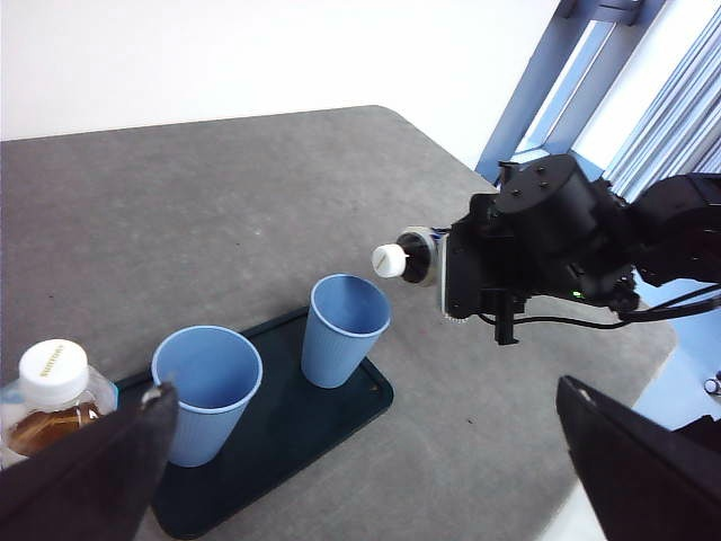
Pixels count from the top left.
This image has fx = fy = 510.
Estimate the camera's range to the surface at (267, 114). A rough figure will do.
99 cm
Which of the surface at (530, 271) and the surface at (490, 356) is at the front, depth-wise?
The surface at (530, 271)
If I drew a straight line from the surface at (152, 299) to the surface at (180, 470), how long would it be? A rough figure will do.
21 cm
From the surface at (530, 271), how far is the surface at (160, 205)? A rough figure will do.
51 cm
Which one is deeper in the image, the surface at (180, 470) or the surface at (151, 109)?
The surface at (151, 109)
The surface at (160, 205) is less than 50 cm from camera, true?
Nope
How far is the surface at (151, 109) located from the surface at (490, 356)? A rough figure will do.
64 cm
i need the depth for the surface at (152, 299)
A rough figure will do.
58 cm
